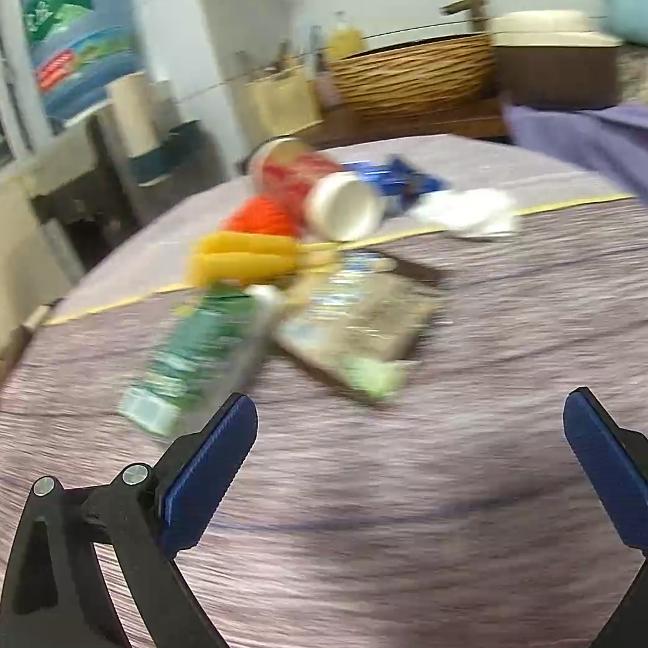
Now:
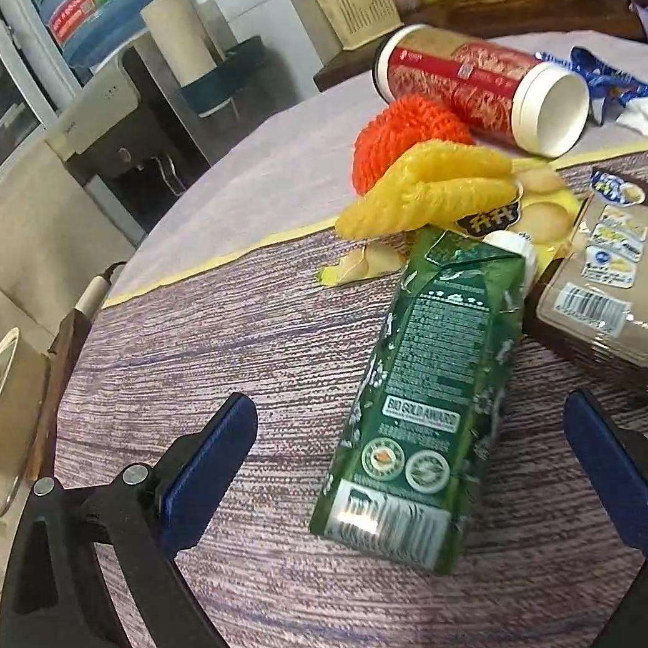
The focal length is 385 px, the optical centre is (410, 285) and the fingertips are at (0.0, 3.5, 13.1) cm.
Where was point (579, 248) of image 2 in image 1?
[312, 297]
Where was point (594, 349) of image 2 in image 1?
[303, 360]
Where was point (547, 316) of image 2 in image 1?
[279, 338]
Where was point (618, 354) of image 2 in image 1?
[314, 363]
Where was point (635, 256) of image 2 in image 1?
[352, 303]
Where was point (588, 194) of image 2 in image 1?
[342, 265]
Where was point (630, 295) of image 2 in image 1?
[332, 327]
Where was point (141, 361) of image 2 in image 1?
[67, 360]
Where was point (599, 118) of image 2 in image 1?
[400, 211]
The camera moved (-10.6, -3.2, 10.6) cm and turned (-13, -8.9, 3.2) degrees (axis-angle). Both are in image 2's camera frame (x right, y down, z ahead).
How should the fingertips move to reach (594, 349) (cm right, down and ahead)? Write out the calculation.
In image 1: (303, 360)
Lens distortion: too large to triangulate
Estimated depth ≈ 14.2 cm
Right of the camera ≈ 7.5 cm
Down from the camera ≈ 2.6 cm
From the fingertips = (right, down, depth) - fingertips = (7.5, 2.6, 14.2) - (0.0, 3.5, 13.1) = (7.5, -0.9, 1.1) cm
Between the fingers? no
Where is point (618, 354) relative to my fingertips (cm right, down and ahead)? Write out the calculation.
In image 1: (314, 363)
Lens distortion: too large to triangulate
Estimated depth ≈ 13.6 cm
Right of the camera ≈ 8.3 cm
Down from the camera ≈ 2.8 cm
From the fingertips = (right, down, depth) - fingertips = (8.3, 2.8, 13.6) - (0.0, 3.5, 13.1) = (8.3, -0.7, 0.5) cm
Between the fingers? no
